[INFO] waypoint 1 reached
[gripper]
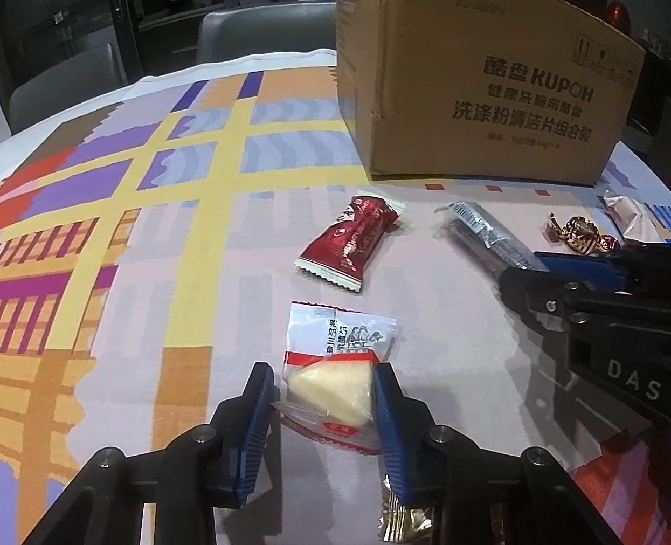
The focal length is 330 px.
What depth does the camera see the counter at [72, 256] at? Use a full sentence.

The camera is separated from the counter at [72, 256] by 179 millimetres.

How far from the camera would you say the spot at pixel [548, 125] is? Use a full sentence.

The image puts the spot at pixel [548, 125] at a depth of 190 millimetres.

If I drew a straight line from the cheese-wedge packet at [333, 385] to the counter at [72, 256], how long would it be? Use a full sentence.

Going straight from the cheese-wedge packet at [333, 385] to the counter at [72, 256] covers 201 millimetres.

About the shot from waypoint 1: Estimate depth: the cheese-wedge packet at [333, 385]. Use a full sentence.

The camera sees the cheese-wedge packet at [333, 385] at a depth of 114 millimetres.

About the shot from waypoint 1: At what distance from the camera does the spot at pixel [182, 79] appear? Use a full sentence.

The spot at pixel [182, 79] has a depth from the camera of 452 millimetres.

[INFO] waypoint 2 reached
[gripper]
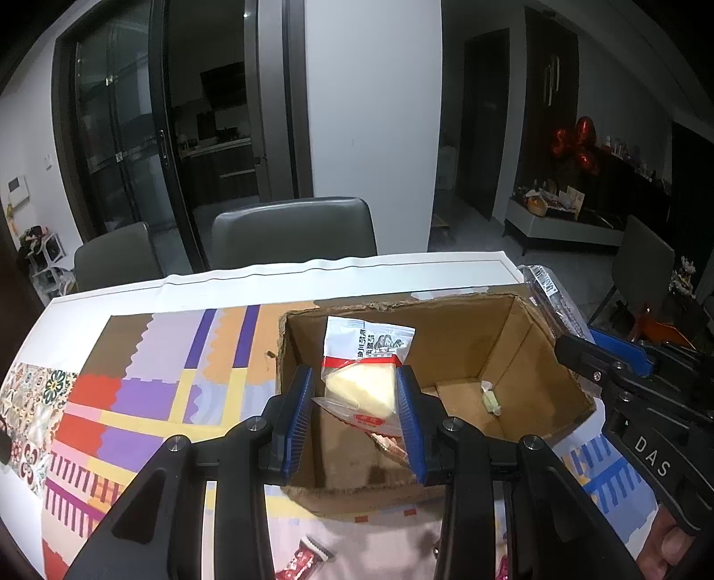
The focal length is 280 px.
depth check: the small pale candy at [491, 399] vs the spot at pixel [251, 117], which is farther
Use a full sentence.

Of the two, the small pale candy at [491, 399] and the spot at pixel [251, 117], the farther is the spot at pixel [251, 117].

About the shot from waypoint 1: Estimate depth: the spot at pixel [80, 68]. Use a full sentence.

The spot at pixel [80, 68] appears at a camera distance of 505 millimetres.

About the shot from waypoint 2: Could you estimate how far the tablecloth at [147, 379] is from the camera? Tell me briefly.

The tablecloth at [147, 379] sits 336 millimetres from the camera.

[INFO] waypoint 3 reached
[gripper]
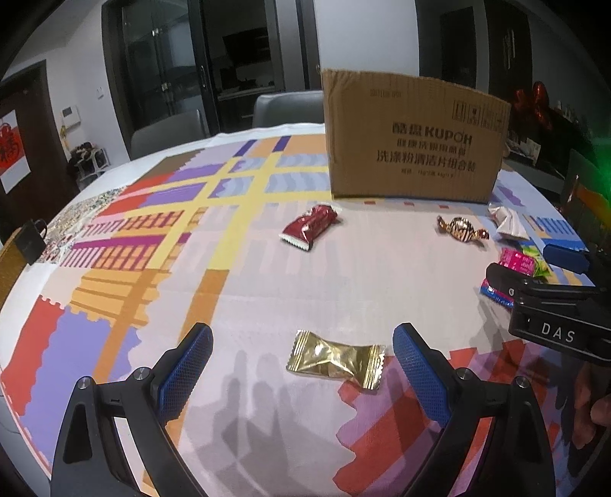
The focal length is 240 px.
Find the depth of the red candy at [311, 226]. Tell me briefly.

The depth of the red candy at [311, 226] is 218 millimetres.

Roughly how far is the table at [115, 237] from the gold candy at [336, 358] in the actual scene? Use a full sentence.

The direct distance between the table at [115, 237] and the gold candy at [336, 358] works out to 357 millimetres.

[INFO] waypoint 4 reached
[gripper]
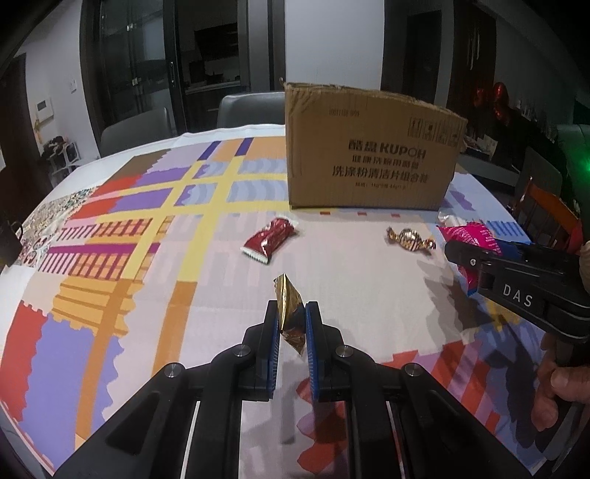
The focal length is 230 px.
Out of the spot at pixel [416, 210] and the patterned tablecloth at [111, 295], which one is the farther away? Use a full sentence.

Comparing the spot at pixel [416, 210] with the patterned tablecloth at [111, 295], the object at greater depth is the spot at pixel [416, 210].

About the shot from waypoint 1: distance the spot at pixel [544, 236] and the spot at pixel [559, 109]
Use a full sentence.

As the crow flies, the spot at pixel [544, 236] to the spot at pixel [559, 109] is 97 millimetres.

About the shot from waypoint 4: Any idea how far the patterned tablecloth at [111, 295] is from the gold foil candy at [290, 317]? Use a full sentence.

As the crow flies, the patterned tablecloth at [111, 295] to the gold foil candy at [290, 317] is 224 millimetres.

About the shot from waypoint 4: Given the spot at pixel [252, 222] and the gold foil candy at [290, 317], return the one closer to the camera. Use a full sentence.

When the spot at pixel [252, 222] and the gold foil candy at [290, 317] are compared by distance to the camera, the closer is the gold foil candy at [290, 317].

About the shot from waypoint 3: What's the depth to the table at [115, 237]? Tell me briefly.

The camera depth at the table at [115, 237] is 279 millimetres.

